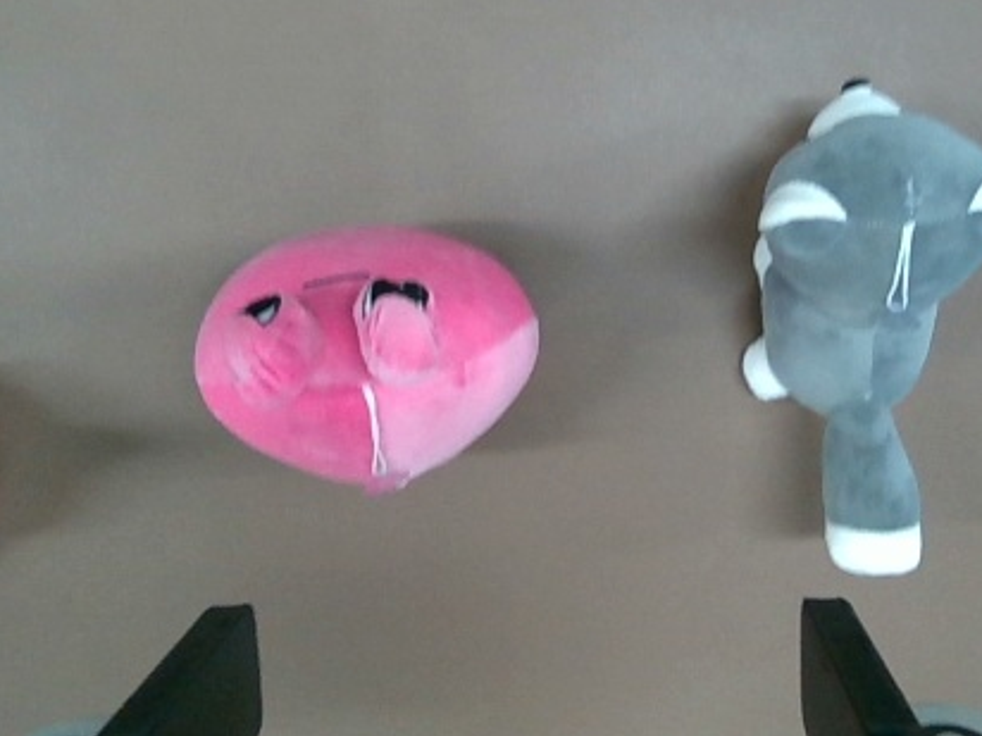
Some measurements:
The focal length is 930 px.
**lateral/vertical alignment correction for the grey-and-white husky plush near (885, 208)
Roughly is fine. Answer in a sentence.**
Shift 6 in right and 2 in up.

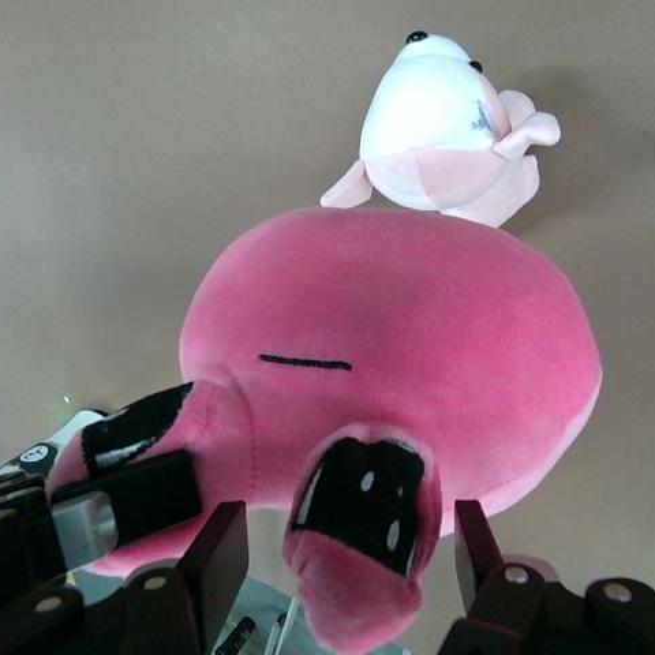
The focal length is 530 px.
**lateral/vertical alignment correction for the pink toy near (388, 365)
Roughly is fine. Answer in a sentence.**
Shift 0 in right and 2 in up.

